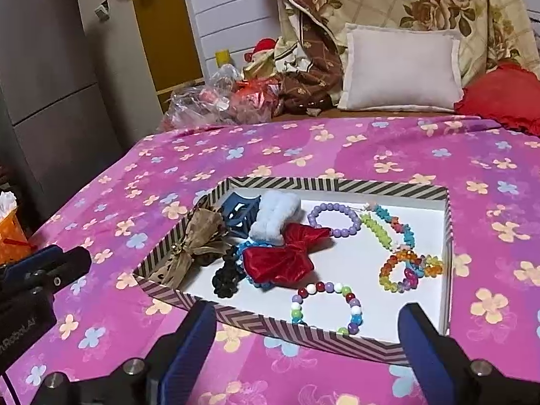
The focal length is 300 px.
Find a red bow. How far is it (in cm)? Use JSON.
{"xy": [286, 264], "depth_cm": 30.6}
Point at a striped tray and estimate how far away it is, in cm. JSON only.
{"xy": [362, 348], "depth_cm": 21.1}
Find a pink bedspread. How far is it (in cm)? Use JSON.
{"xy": [537, 219], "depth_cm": 31.2}
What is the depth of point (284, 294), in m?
0.30
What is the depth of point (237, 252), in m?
0.34
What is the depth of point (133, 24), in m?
1.17
